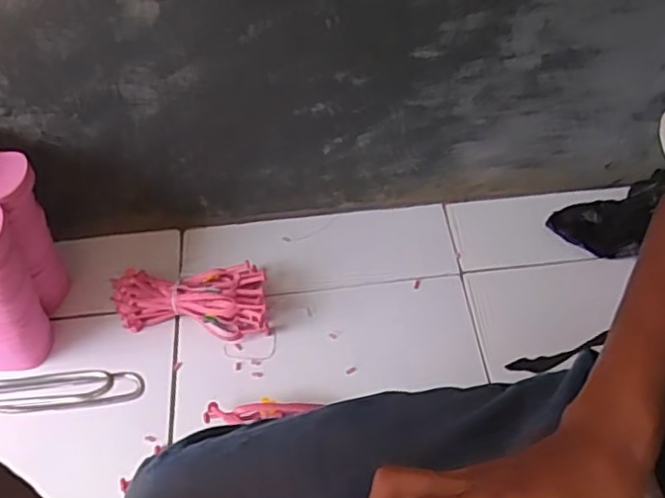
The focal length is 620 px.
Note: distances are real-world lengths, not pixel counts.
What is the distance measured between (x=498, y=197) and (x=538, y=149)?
98mm

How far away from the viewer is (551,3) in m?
0.683

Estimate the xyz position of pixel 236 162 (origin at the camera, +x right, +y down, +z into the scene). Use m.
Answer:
(-0.131, -0.117, 0.842)

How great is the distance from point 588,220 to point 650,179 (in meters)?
0.130

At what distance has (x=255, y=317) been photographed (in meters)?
0.783

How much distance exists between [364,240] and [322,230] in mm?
65

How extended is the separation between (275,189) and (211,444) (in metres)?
0.517

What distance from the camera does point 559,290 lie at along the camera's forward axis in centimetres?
83.7

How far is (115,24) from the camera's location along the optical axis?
67.0 centimetres

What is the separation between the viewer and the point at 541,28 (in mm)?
710

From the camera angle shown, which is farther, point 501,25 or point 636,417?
point 501,25

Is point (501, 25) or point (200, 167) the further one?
point (200, 167)

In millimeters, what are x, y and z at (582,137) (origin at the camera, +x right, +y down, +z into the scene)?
(331, -148, 839)

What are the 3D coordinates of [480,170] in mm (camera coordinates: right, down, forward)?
(207, -110, 881)

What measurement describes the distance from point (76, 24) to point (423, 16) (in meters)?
0.379

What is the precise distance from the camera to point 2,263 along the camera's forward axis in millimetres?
674

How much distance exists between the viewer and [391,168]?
0.867 metres

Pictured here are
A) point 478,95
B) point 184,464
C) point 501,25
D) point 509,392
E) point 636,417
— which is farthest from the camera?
point 478,95

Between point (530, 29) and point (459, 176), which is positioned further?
point (459, 176)

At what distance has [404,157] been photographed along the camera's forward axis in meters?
0.853

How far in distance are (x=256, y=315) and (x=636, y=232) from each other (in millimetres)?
503

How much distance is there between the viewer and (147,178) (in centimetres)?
84.5

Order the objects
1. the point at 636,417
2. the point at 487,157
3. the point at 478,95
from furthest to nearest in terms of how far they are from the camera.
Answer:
the point at 487,157, the point at 478,95, the point at 636,417
